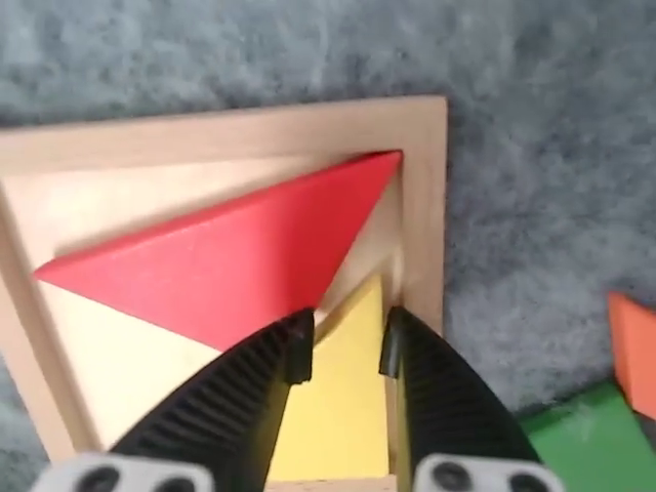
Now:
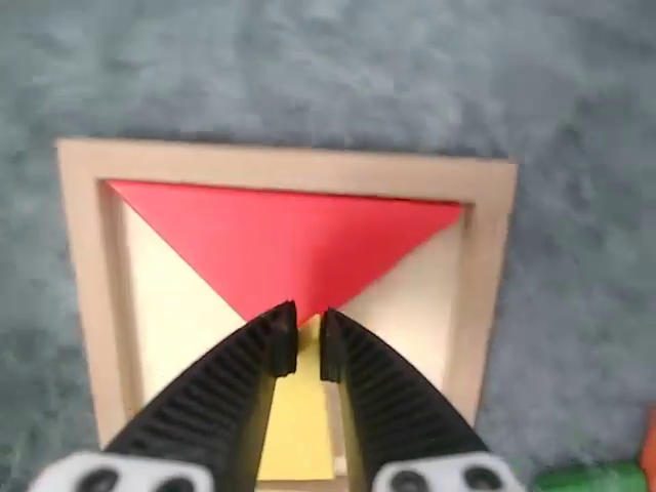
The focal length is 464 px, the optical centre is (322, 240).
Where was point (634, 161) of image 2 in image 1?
[440, 69]
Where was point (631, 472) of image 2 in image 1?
[606, 398]
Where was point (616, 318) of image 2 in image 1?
[511, 246]
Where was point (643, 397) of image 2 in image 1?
[590, 315]
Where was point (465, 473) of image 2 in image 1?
on the gripper
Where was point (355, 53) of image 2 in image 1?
[76, 90]
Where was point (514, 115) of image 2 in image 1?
[275, 79]
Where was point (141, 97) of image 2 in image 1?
out of view
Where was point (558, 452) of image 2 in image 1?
[519, 398]
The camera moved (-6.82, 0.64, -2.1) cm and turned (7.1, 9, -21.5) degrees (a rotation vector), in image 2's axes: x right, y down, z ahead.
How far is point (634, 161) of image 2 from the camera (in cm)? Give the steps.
In image 1: (440, 69)
Lens distortion: small
Corrected for the turn = (440, 69) rotated by (-7.1, -9, 21.5) degrees = (404, 173)
Parallax in x = 404 − 634 = -230 px
Pixels from centre = 404 − 322 = 82 px
Depth = (focal length × move right − pixels from centre × move ahead) / parallax = (464 × (-6.82) − 82 × (-2.1)) / (-230) = (-3164.48 − (-172.2)) / (-230) = -2992.28 / (-230) = 13.0 cm
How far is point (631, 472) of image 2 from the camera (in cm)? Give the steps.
In image 1: (606, 398)
Lens distortion: small
Corrected for the turn = (606, 398) rotated by (-7.1, -9, 21.5) degrees = (444, 532)
Parallax in x = 444 − 631 = -187 px
Pixels from centre = 444 − 322 = 122 px
Depth = (focal length × move right − pixels from centre × move ahead) / parallax = (464 × (-6.82) − 122 × (-2.1)) / (-187) = (-3164.48 − (-256.2)) / (-187) = -2908.28 / (-187) = 15.6 cm
